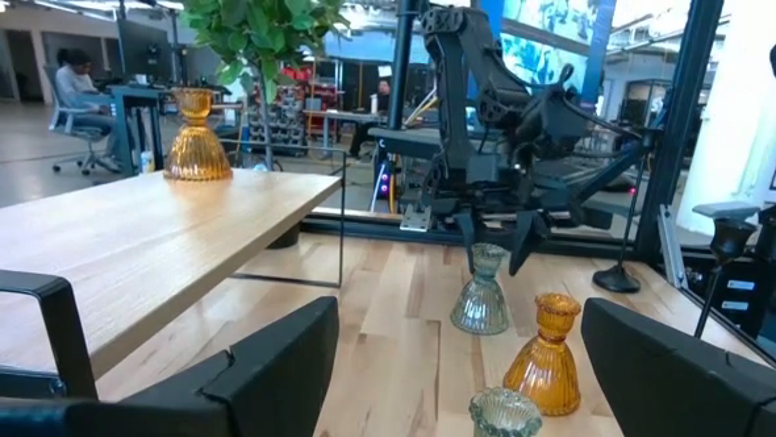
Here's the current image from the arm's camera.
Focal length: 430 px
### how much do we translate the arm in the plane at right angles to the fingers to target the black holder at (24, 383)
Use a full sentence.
The horizontal and vertical correction to target the black holder at (24, 383) is 6.8 in left and 2.3 in down.

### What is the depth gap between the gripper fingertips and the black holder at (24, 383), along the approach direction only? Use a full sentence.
In the gripper's forward direction, the gap from the tips to the black holder at (24, 383) measures 1.7 in.

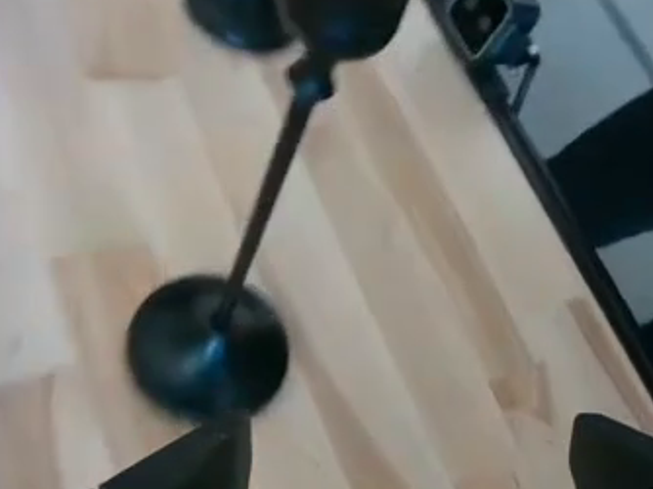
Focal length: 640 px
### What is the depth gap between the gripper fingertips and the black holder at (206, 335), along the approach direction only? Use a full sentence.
In the gripper's forward direction, the gap from the tips to the black holder at (206, 335) measures 5.5 in.

